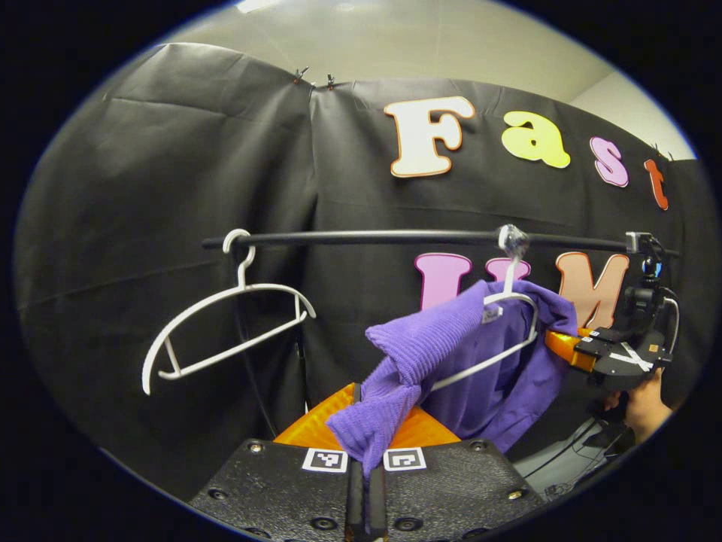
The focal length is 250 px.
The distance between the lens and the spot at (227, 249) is 27.5 cm.
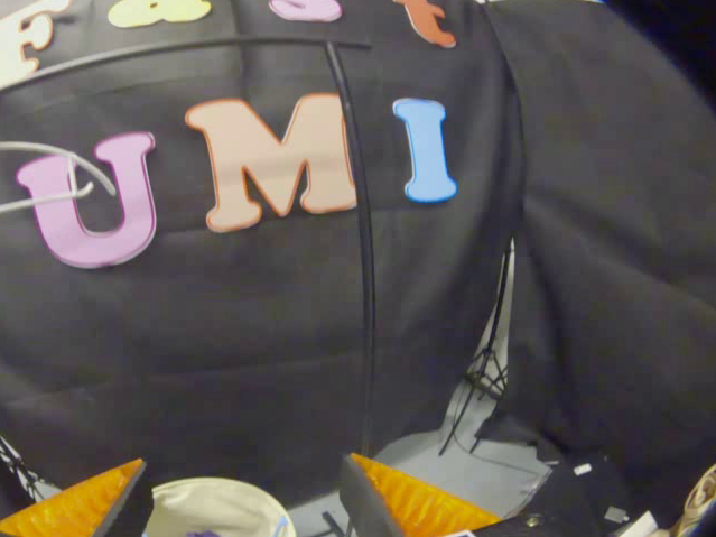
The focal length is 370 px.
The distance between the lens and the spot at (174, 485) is 51.6 cm.
